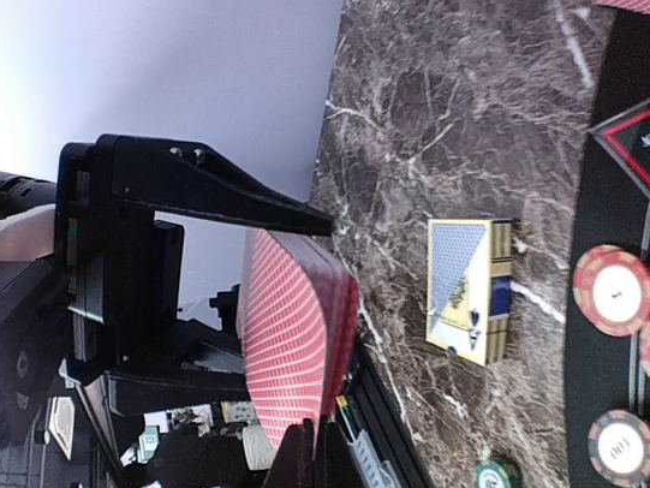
The 3D distance between the surface at [303, 156] and the surface at [304, 263] comes to 51 cm.
In camera coordinates, the surface at [365, 331] has a depth of 44 cm.
Seen from the camera, the surface at [303, 156] lies at a depth of 60 cm.
Of the surface at [628, 285] and the surface at [304, 263], the camera is closer to the surface at [304, 263].
The depth of the surface at [373, 465] is 42 cm.
By my estimate, the surface at [309, 249] is 12 cm from the camera.
